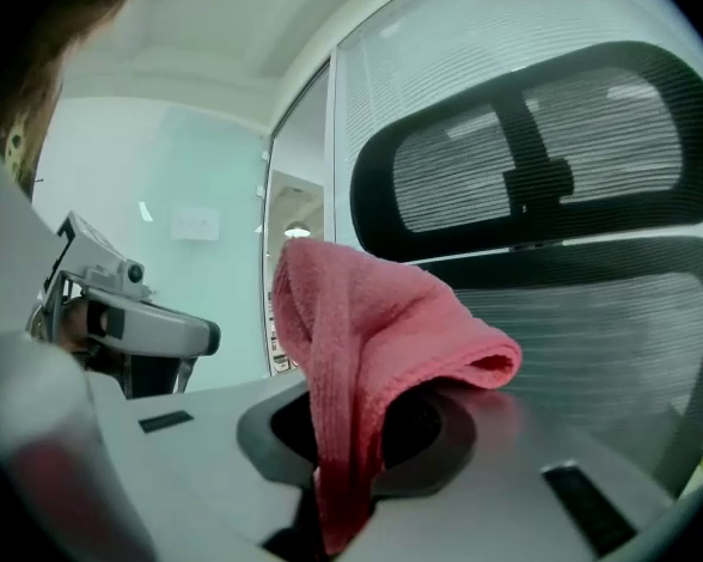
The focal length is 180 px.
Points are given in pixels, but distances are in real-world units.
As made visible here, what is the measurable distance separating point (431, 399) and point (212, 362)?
1.31 meters

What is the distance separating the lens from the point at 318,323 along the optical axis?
72 millimetres

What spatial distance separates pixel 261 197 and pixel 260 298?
0.74 meters

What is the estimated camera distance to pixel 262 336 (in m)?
1.17

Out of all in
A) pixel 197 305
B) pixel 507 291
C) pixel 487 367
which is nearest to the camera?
pixel 487 367

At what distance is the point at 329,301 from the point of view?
7.5 cm

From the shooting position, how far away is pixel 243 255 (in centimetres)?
111.9

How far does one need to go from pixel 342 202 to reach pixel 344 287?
485 millimetres

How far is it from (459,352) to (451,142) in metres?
0.17

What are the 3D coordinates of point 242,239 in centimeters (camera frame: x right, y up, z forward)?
(-74.4, 27.4, 111.6)

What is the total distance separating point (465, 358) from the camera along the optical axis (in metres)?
0.06

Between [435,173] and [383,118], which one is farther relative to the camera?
[383,118]

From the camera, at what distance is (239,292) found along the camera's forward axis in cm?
108.7

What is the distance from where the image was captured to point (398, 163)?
15.2cm

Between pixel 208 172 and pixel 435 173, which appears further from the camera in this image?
pixel 208 172

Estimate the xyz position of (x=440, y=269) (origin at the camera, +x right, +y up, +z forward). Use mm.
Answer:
(114, 14, 215)

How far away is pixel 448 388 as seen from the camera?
6.6 cm

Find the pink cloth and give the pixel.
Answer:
(362,334)
